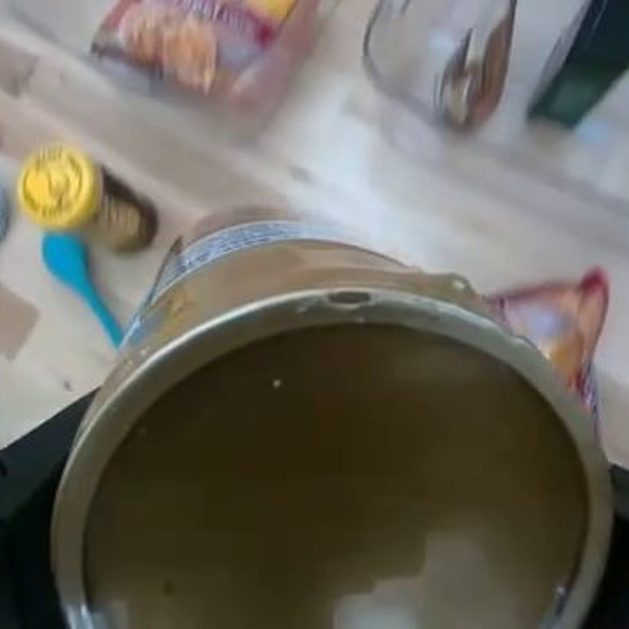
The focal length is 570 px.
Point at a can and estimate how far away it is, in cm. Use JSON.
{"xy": [338, 465], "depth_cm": 6.7}
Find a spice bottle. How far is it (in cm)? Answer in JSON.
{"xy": [77, 200], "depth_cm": 32.1}
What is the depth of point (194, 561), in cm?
7.0
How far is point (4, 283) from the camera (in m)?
0.45
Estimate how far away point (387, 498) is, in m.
0.07
